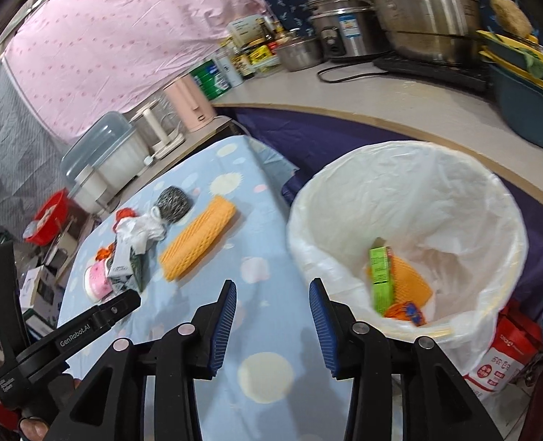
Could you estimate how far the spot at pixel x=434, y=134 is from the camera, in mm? 224
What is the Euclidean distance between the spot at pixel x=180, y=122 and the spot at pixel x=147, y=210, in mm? 588
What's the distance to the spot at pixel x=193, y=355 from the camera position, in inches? 2.6
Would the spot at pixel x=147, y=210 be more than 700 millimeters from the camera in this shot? no
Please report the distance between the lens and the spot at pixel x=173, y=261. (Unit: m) 0.287
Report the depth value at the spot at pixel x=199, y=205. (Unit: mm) 382
